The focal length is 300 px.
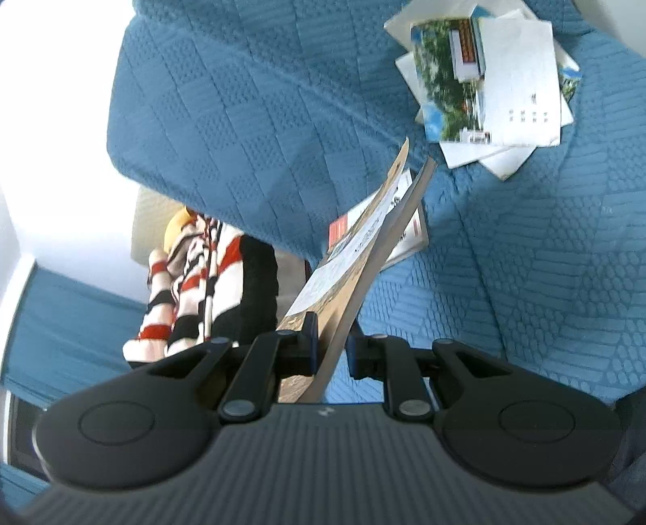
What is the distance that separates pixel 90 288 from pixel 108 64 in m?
2.251

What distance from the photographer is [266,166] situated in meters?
0.453

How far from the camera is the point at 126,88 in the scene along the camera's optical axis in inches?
13.04

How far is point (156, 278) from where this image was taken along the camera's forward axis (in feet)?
4.644

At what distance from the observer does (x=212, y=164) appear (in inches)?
17.86

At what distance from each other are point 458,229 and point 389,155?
15.5 cm

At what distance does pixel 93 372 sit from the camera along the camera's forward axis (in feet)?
6.279

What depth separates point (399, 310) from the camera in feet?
1.289

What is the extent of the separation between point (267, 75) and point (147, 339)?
1286 millimetres

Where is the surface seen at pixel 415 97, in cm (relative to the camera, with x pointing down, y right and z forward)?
(-18.9, 10.5, 31.8)

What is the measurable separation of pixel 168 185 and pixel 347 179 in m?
0.324

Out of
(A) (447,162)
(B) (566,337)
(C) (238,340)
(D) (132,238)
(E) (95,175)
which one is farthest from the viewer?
(D) (132,238)

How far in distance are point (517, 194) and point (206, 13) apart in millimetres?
400

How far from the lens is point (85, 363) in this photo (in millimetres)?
1903

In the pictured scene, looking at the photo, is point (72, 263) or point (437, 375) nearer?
point (437, 375)

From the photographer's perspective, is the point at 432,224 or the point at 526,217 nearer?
the point at 526,217

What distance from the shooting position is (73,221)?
1765mm

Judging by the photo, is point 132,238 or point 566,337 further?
point 132,238

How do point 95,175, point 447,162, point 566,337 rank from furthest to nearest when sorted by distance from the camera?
1. point 95,175
2. point 447,162
3. point 566,337

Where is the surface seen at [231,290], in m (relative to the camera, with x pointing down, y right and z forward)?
(0.077, -0.201, 0.597)

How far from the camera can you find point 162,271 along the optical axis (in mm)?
1432

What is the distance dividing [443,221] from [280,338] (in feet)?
1.073

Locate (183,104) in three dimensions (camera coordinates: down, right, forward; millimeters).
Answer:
(-218, -211, 364)
